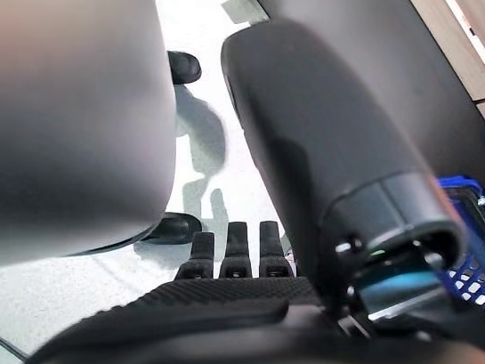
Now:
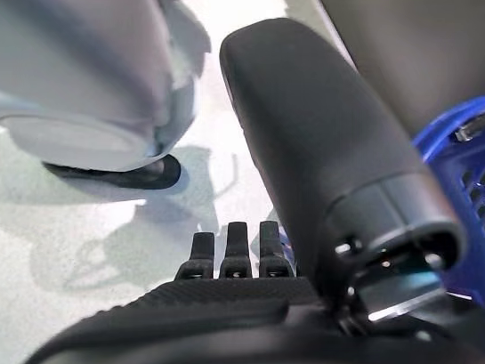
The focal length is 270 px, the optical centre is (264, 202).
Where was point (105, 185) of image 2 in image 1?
[148, 244]
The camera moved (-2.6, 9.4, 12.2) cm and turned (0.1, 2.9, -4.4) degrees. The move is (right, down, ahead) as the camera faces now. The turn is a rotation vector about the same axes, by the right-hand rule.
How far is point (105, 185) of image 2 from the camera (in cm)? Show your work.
In image 1: (148, 244)
Lens distortion: small
Without the rotation = (148, 244) rotated by (-0.1, -2.9, 4.4) degrees = (128, 236)
Disparity in y = 236 - 185 = 51 px
Pixels from centre = 236 - 202 = 34 px
Depth = (focal length * move down - pixels from centre * move ahead) / disparity = (270 * 9.4 - 34 * 12.2) / 51 = (2538 - 414.8) / 51 = 2123.2 / 51 = 41.6 cm
